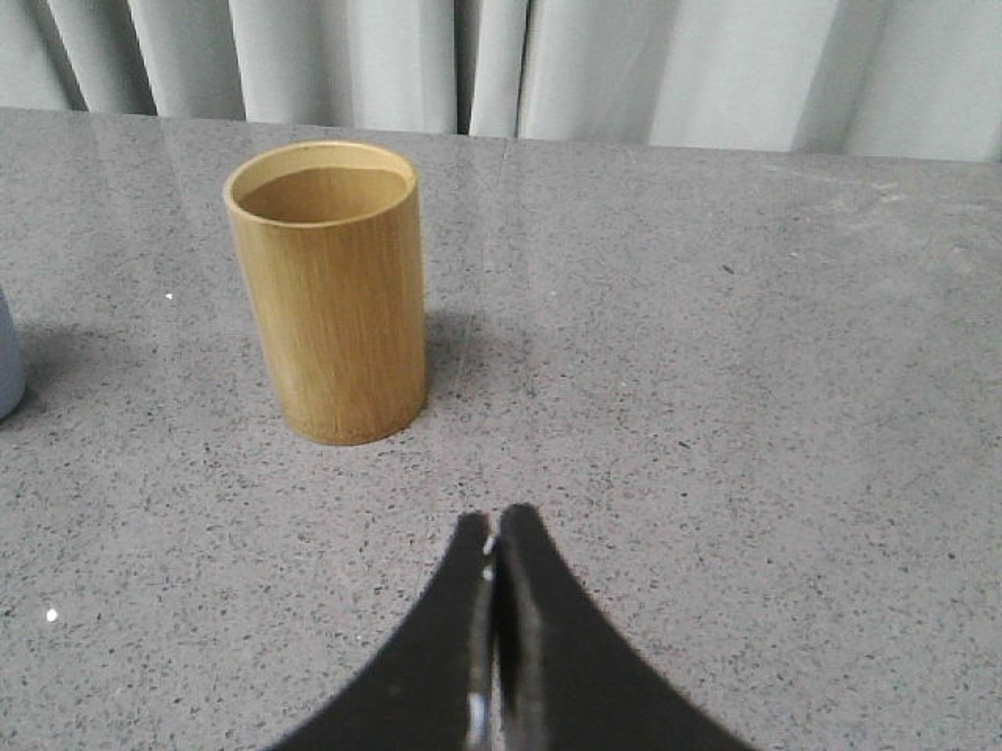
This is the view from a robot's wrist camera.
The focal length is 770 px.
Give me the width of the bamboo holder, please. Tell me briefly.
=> I'd estimate 7.7 centimetres.
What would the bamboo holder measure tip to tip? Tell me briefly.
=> Best guess, 14.5 centimetres.
